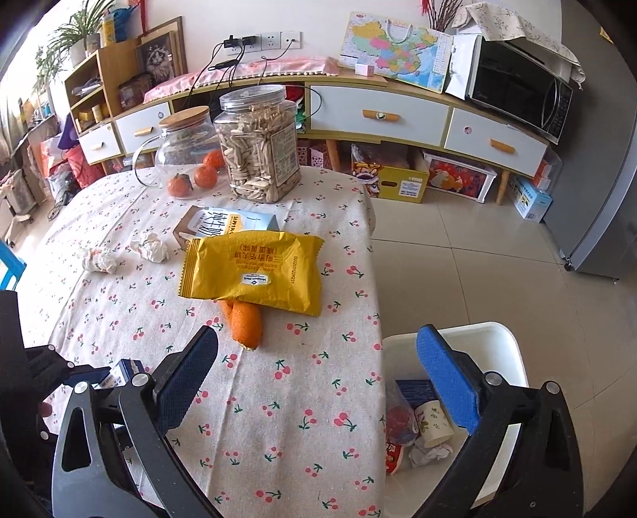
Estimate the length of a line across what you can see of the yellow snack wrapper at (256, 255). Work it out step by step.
True size ≈ 6.6 cm
Edge pixels: (249, 302), (260, 230)
Size in pixels = √((260 − 249)² + (302 − 230)²) = 73 px
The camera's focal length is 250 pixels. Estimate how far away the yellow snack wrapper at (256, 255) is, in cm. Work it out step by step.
Depth = focal length × true size ÷ size in pixels = 250 × 6.6 ÷ 73 = 22.6 cm
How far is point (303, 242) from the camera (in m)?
0.226
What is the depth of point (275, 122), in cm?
25.3
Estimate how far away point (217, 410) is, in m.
0.157
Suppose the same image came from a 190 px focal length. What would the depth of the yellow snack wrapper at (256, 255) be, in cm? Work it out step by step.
Depth = focal length × true size ÷ size in pixels = 190 × 6.6 ÷ 73 = 17.2 cm
